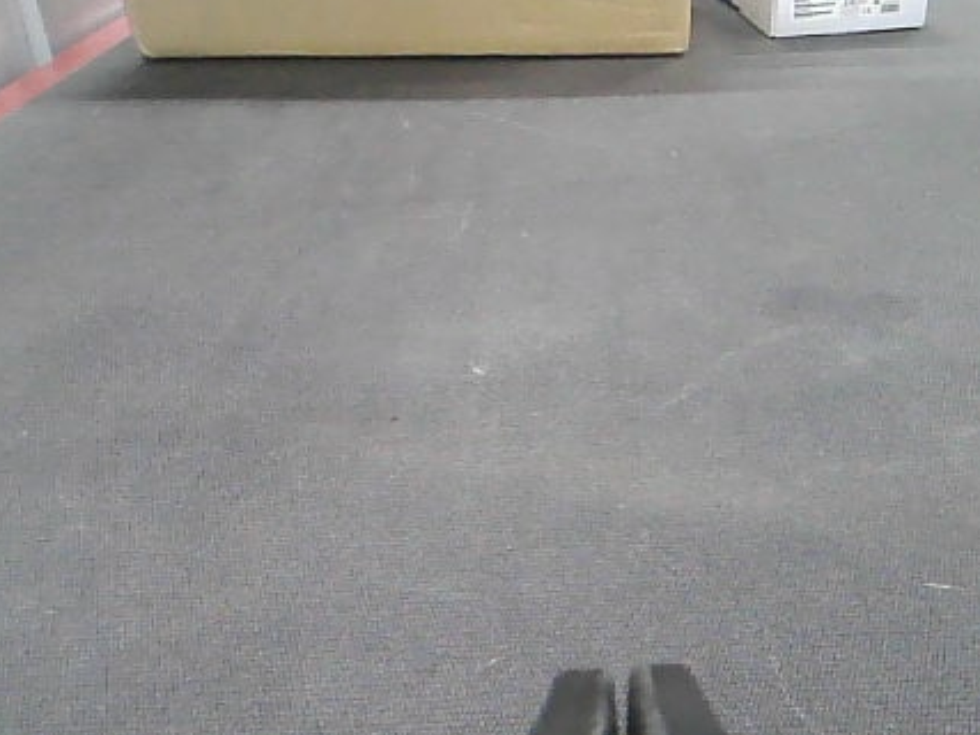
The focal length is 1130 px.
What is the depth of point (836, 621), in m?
0.34
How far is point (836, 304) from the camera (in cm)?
53.1
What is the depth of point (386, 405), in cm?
45.8
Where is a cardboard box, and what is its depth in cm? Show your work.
Location: (407, 3)
Edges: (127, 10), (689, 10)
Size in pixels = 689 - 127 = 562 px
Physical size ≈ 45.6 cm
Depth = focal length × physical size / size in pixels = 1130 × 45.6 / 562 = 91.7 cm
